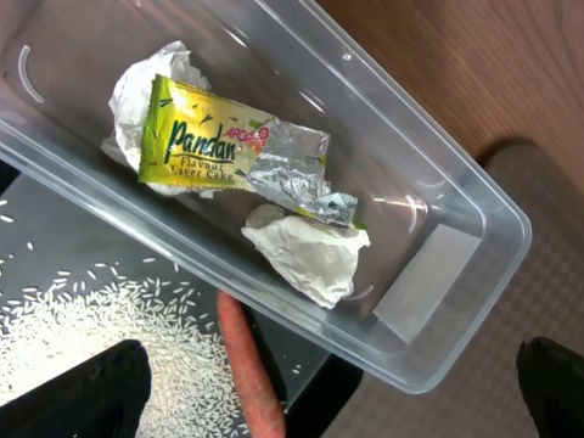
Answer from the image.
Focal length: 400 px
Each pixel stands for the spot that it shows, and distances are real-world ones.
Question: Point <251, 376> from point <403, 71>, distance?
Answer: 256 mm.

Question: Along the viewing direction, how far away is point <153, 421>?
Answer: 295 mm.

Question: So how far away from us is point <251, 376> in this picture?
Answer: 286 mm.

Question: i need the depth for point <360, 312>
Answer: 320 mm.

Question: point <501, 45> vs point <74, 189>, which is further away
Answer: Point <501, 45>.

Question: please estimate depth for point <222, 117>
Answer: 232 mm.

